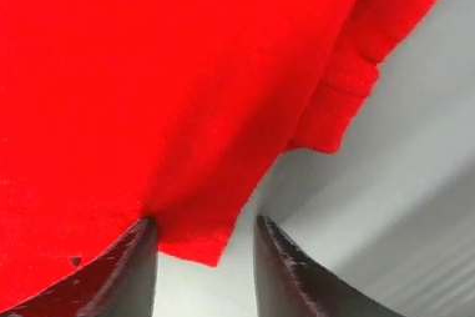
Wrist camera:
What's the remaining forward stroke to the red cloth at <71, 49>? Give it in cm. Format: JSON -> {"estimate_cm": 1.4}
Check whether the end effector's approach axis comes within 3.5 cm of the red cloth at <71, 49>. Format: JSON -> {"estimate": false}
